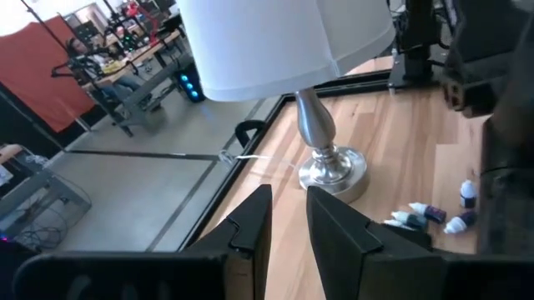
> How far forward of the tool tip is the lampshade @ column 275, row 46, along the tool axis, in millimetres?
The remaining forward travel before the fingers are even with the lampshade @ column 275, row 46 is 172 millimetres.
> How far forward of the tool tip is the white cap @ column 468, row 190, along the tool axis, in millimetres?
The remaining forward travel before the fingers are even with the white cap @ column 468, row 190 is 231 millimetres.
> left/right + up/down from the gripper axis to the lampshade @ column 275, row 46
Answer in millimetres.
The alignment correction needed for the lampshade @ column 275, row 46 in the tool frame is 5 millimetres to the left and 63 millimetres up.
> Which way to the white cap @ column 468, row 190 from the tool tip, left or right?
To line up with the white cap @ column 468, row 190, the gripper must shift right.
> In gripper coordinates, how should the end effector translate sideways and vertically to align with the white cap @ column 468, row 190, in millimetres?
To line the gripper up with the white cap @ column 468, row 190 in its own frame, it should move 263 millimetres to the right and 119 millimetres down.
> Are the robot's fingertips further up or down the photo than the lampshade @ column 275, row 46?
In the photo, the robot's fingertips appear further down.
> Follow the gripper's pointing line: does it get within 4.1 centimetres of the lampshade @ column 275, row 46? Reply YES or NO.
NO
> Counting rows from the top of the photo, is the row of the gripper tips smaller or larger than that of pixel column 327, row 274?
The row number is smaller for the gripper tips.
